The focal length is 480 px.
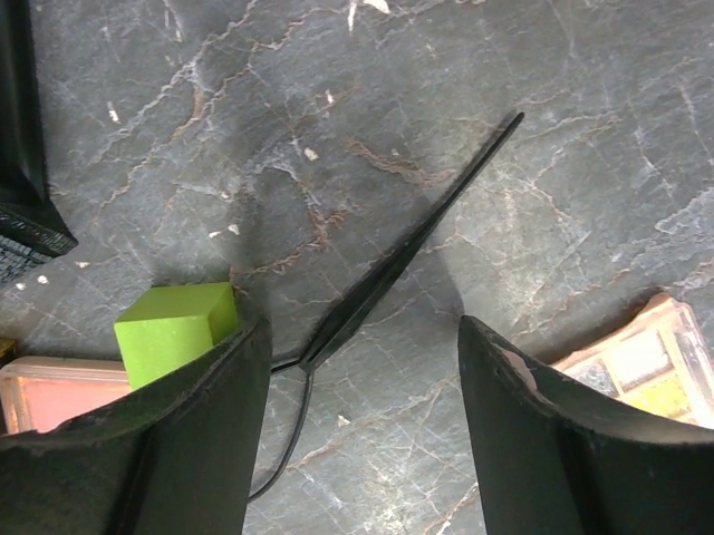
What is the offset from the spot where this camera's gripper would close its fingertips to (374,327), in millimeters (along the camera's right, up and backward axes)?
(4, 0, -3)

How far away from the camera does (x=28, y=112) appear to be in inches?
4.95

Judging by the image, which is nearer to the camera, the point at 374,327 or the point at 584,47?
the point at 584,47

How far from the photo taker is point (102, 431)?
2.65 inches

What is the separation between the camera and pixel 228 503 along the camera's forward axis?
10.3 cm

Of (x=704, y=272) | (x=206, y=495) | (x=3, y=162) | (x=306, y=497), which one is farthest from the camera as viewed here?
(x=306, y=497)

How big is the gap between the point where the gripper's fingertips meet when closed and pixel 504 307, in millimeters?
45

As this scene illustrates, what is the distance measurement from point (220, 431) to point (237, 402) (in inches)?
0.49

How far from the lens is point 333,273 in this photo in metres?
0.146

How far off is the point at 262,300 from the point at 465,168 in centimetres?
7.2

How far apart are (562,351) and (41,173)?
0.541 ft

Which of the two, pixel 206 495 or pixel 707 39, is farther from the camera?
pixel 707 39

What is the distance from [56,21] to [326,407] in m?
0.134

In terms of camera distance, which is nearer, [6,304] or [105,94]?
[105,94]

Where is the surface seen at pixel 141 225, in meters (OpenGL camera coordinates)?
(-0.063, 0.012, -0.141)

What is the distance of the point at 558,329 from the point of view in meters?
0.153

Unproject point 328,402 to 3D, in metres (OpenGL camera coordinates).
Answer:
(-0.009, -0.046, -0.162)

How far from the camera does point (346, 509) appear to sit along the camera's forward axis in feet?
0.584

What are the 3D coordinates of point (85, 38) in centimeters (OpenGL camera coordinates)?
(-7.0, 5.9, -12.4)

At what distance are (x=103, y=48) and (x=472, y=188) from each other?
10.5 centimetres

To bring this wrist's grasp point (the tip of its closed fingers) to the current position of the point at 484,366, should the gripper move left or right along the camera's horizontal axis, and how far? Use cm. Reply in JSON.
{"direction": "right", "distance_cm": 2.9}

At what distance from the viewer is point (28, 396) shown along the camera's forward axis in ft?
0.491

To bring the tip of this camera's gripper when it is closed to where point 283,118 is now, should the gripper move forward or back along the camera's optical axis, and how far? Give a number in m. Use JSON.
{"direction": "back", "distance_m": 0.018}

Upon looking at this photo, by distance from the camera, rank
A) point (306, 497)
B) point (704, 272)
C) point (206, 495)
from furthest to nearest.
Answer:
point (306, 497) > point (704, 272) > point (206, 495)

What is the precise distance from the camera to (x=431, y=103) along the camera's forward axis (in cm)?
13.0

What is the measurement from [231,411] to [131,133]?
81 mm

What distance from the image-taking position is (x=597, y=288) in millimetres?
149
